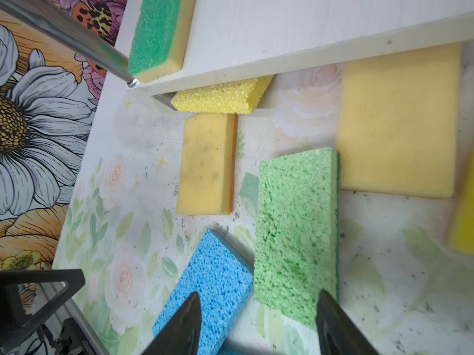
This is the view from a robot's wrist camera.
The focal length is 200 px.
The light green sponge located at column 296, row 230 closer than 10 cm to the fingertips?

yes

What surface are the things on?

A pale floral-patterned surface

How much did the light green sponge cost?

I can't tell its price from the photo.

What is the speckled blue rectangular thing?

It looks like a blue sponge.

